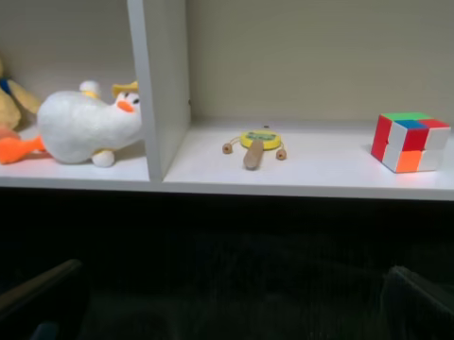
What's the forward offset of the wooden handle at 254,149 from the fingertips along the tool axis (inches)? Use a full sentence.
Moving straight along its axis, the tool tip reaches the level of the wooden handle at 254,149 after 9.7 inches.
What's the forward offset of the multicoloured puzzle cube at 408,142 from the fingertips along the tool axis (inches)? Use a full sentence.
Moving straight along its axis, the tool tip reaches the level of the multicoloured puzzle cube at 408,142 after 8.5 inches.
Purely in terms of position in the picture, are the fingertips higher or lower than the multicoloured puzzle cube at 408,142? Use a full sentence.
In the picture, the fingertips appear lower than the multicoloured puzzle cube at 408,142.
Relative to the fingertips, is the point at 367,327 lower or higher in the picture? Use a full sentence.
The point at 367,327 is lower in the picture.
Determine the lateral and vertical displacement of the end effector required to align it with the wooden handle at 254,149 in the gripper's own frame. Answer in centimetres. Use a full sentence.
The alignment correction needed for the wooden handle at 254,149 in gripper coordinates is 1.6 centimetres right and 6.8 centimetres down.
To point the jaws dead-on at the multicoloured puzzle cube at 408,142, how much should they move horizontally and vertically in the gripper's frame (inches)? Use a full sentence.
The sideways and vertical offset from the gripper's axis to the multicoloured puzzle cube at 408,142 is 6.6 inches right and 1.8 inches down.
